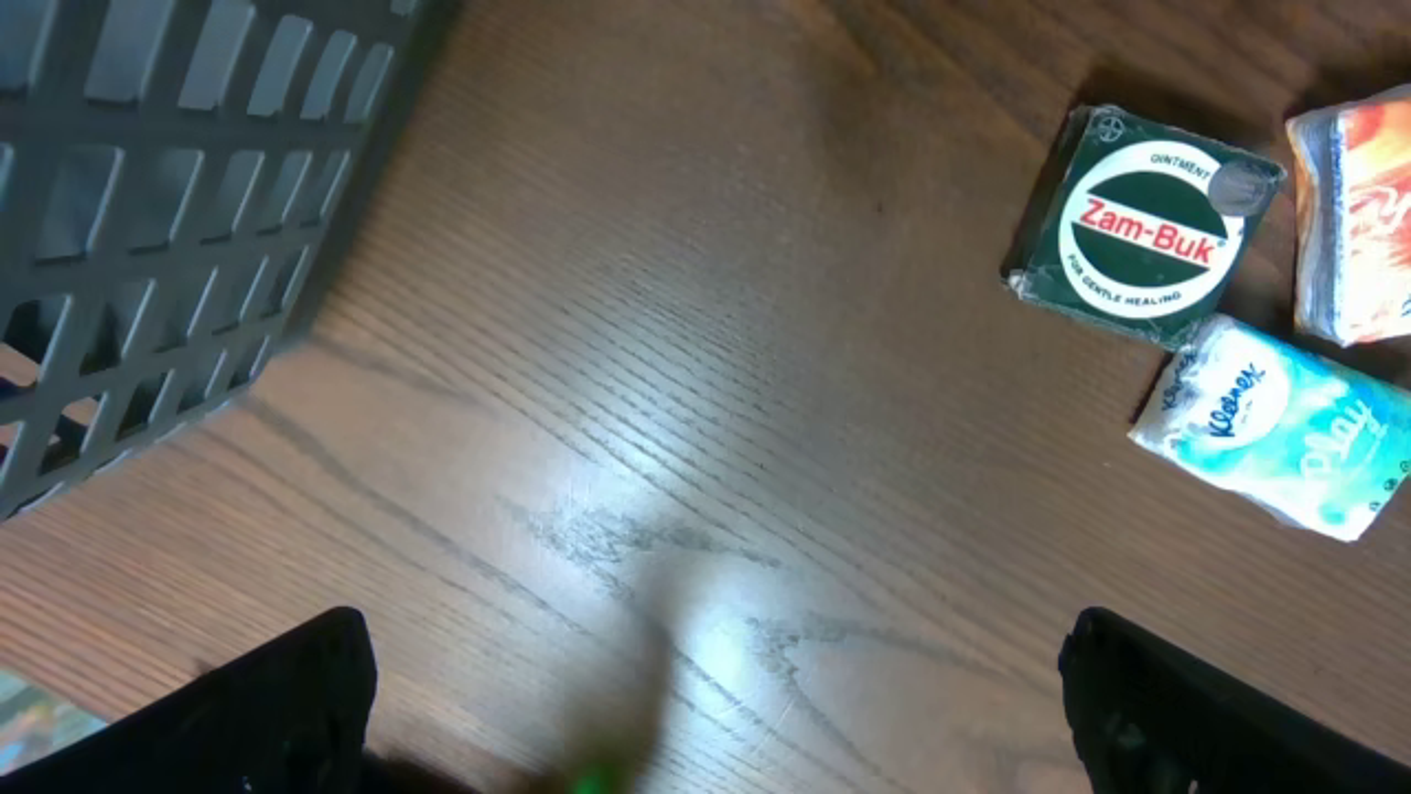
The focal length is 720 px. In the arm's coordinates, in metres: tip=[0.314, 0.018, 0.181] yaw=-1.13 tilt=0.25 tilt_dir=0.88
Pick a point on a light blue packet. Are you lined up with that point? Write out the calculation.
Light blue packet: pixel (1275, 422)
Spot straight below the gripper: (761, 371)
Gap right in the picture ~ 0.170 m
Gap up in the picture ~ -0.005 m
Picture right, in the arm's axes = (cos(yaw), sin(yaw)) = (cos(-1.13), sin(-1.13)) = (0.427, -0.904)
Picture up, in the arm's axes = (-sin(yaw), cos(yaw)) = (0.904, 0.427)
Move = gap right * picture right + gap up * picture up = 0.170 * (0.427, -0.904) + (-0.005) * (0.904, 0.427) = (0.068, -0.156) m
New position = tip + move = (0.314, 0.018) + (0.068, -0.156) = (0.382, -0.138) m
Length of the move = sqrt(0.068**2 + (-0.156)**2) = 0.170 m
Lined up (within 0.02 m)? 0.170 >= 0.02, so no
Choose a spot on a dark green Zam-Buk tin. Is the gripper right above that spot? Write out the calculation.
Dark green Zam-Buk tin: pixel (1134, 245)
Spot straight below the gripper: (761, 371)
Gap right in the picture ~ 0.120 m
Gap up in the picture ~ 0.052 m
Picture right, in the arm's axes = (cos(yaw), sin(yaw)) = (cos(-1.13), sin(-1.13)) = (0.427, -0.904)
Picture up, in the arm's axes = (-sin(yaw), cos(yaw)) = (0.904, 0.427)
Move = gap right * picture right + gap up * picture up = 0.120 * (0.427, -0.904) + 0.052 * (0.904, 0.427) = (0.098, -0.086) m
New position = tip + move = (0.314, 0.018) + (0.098, -0.086) = (0.412, -0.068) m
Length of the move = sqrt(0.098**2 + (-0.086)**2) = 0.130 m
Lined up (within 0.02 m)? 0.130 >= 0.02, so no
